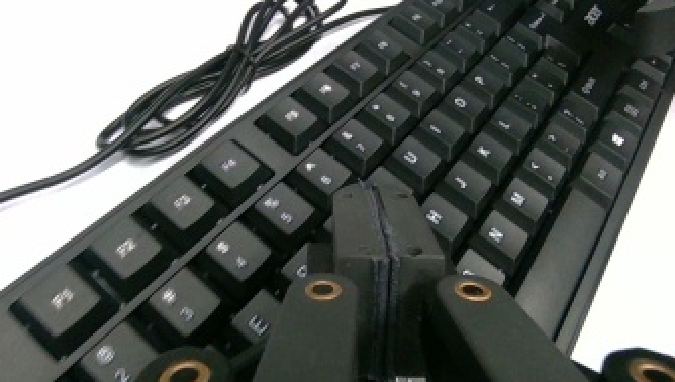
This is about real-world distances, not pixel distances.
distance between the point at <166, 263> and the point at <603, 290>: 0.152 m
closer to camera (the point at <374, 273> vs the point at <184, 316>): the point at <374, 273>
camera distance the point at <89, 116> minus the point at <166, 263>: 0.043 m
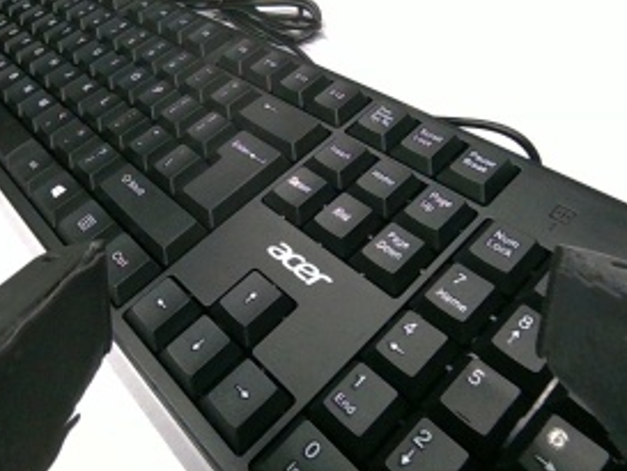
distance between the point at <256, 63> and the point at <458, 187>: 0.103 m
closer to camera (the point at <256, 63> vs the point at <458, 187>): the point at <458, 187>
camera distance the point at <419, 104> minus the point at <244, 297>: 0.068 m
